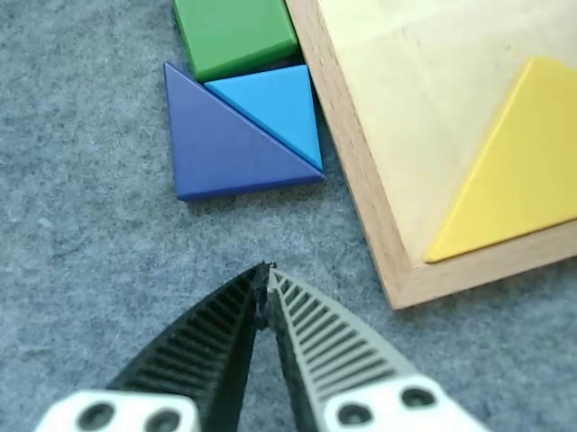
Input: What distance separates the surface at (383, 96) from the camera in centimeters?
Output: 12.9 centimeters
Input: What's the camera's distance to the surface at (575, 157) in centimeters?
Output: 11.5 centimeters
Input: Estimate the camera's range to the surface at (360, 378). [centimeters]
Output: 7.9 centimeters
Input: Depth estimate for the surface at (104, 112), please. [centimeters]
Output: 14.4 centimeters
